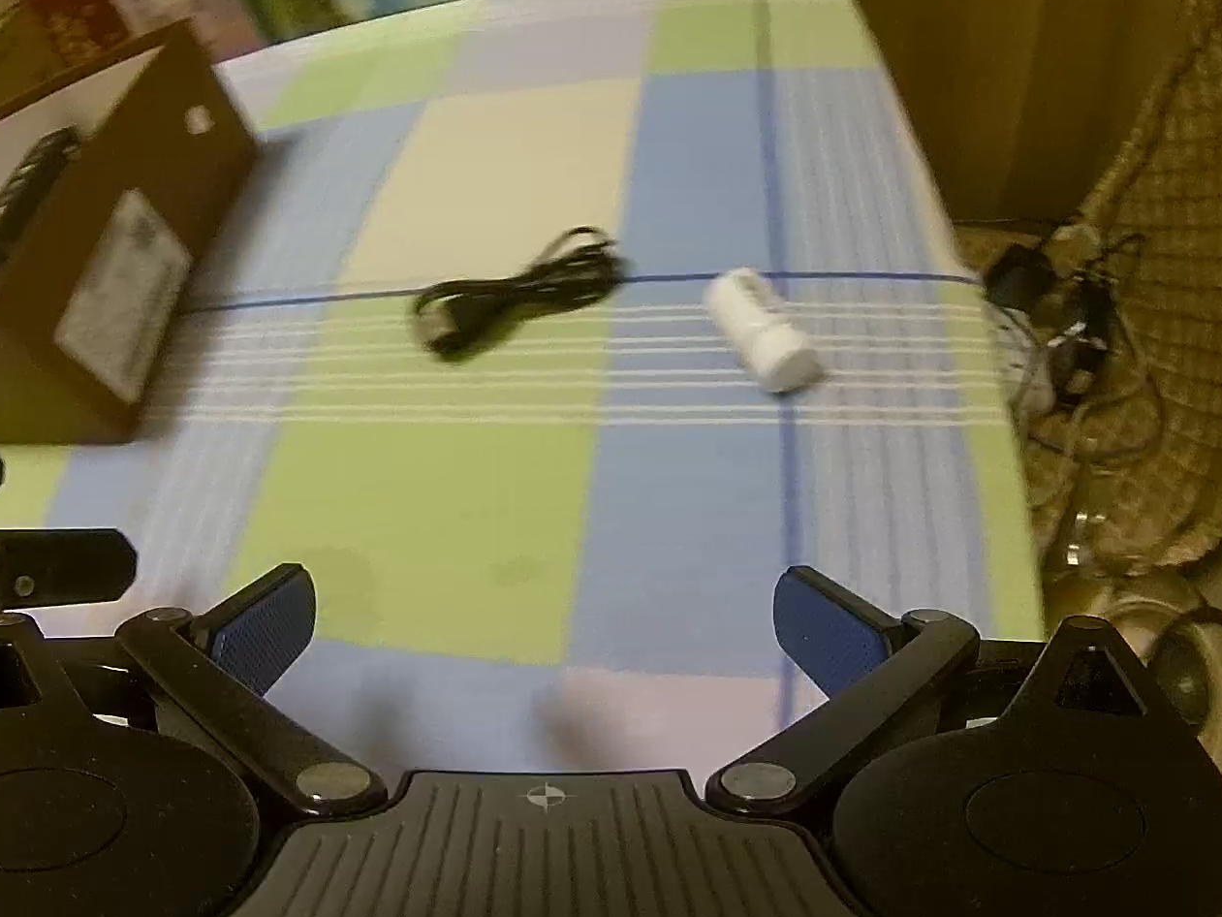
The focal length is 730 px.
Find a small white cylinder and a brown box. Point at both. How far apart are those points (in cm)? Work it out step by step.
Small white cylinder: at (742, 302), depth ≈ 27.8 cm
Brown box: at (53, 360), depth ≈ 29.2 cm
Offset in the image plane ≈ 31.4 cm
Depth offset = 29.2 - 27.8 = 1.4 cm
Total distance = √(offset in the image plane² + depth offset²) = √(31.4² + 1.4²) = 31.4 cm
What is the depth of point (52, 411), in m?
0.323
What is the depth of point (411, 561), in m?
0.274
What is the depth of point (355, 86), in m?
0.499
